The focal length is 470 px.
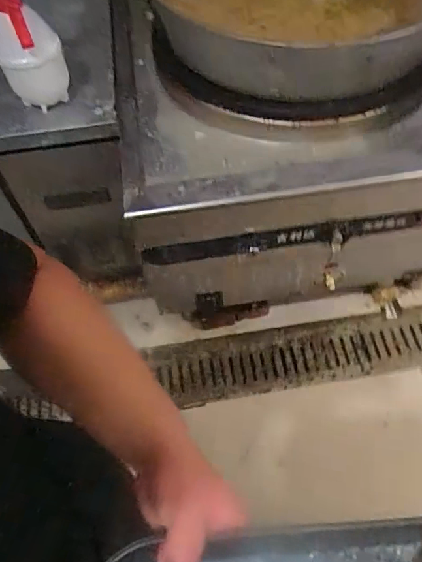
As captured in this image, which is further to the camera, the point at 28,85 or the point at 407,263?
the point at 407,263

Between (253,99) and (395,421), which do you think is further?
(395,421)

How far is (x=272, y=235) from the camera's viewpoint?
1119 millimetres

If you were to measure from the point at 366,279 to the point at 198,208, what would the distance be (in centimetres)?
69.7

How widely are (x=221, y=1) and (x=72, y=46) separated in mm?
376

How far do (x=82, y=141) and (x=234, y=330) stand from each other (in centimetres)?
84.8

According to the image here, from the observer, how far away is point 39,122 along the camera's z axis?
3.178 ft

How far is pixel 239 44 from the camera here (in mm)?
932

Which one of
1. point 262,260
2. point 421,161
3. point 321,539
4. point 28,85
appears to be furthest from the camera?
point 262,260

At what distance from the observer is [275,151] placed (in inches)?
42.30

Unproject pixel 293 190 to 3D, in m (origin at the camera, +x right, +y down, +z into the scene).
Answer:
(0.170, -0.186, 0.965)

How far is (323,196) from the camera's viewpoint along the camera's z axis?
0.996 metres

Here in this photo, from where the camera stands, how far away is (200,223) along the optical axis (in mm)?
1023

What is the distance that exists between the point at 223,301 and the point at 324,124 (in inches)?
21.33

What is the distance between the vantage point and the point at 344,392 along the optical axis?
1541 millimetres

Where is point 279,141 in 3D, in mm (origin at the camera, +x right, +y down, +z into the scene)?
(157, -317, 1066)

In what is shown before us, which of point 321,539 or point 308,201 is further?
point 308,201

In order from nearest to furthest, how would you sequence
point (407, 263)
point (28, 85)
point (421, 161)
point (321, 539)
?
1. point (321, 539)
2. point (28, 85)
3. point (421, 161)
4. point (407, 263)

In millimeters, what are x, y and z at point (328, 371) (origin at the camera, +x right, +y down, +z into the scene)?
(394, 304, 1567)

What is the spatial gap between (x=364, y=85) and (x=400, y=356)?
972 mm

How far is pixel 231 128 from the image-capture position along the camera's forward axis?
1.076 metres

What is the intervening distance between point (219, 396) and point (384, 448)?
0.536 metres

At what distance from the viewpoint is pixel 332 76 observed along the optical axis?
0.937 meters
